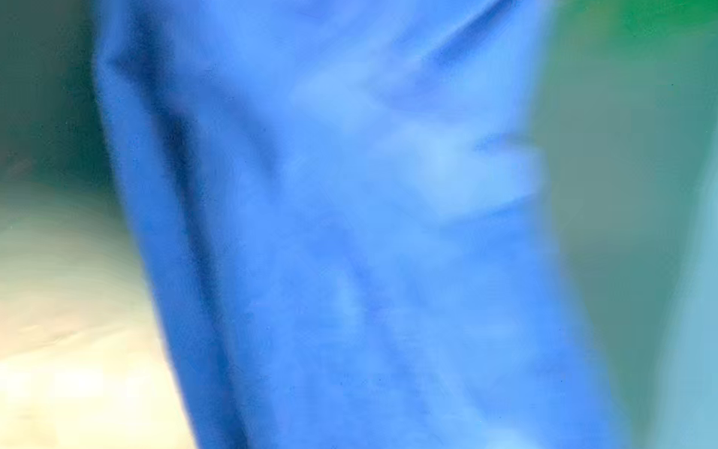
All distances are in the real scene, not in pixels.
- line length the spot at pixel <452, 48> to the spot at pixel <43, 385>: 19.9cm
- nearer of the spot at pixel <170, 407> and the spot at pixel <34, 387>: the spot at pixel <34, 387>
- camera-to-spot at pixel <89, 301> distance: 17.5cm
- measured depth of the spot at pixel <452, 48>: 21.2cm
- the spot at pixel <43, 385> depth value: 16.9cm
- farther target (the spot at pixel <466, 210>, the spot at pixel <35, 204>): the spot at pixel <466, 210>
